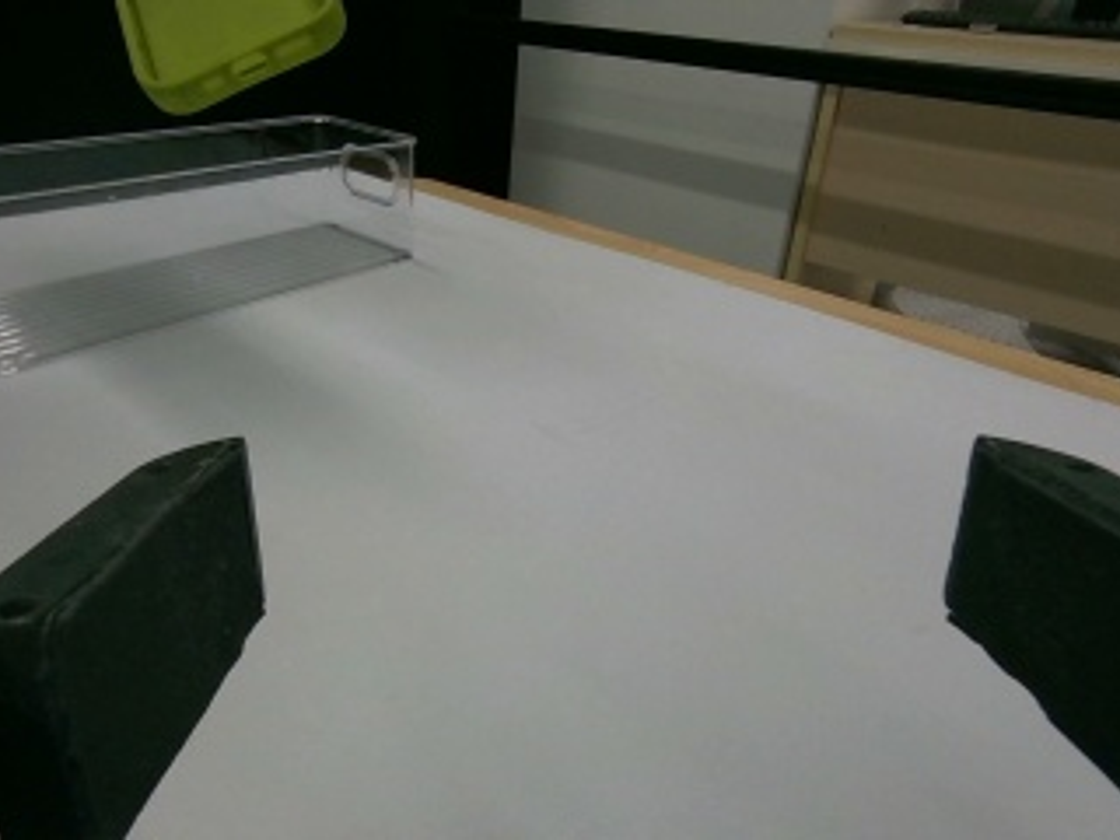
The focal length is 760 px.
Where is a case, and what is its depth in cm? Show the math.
Pixel: (232, 43)
Endpoints: (131, 57), (316, 57)
Size in pixels = 316 - 131 = 185 px
True size: about 6.7 cm
Depth = focal length * true size / size in pixels = 760 * 6.7 / 185 = 27.5 cm
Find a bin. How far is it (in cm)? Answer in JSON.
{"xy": [148, 218], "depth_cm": 35.0}
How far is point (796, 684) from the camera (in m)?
0.204
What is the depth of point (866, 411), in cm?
34.2
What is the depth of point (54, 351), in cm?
34.0
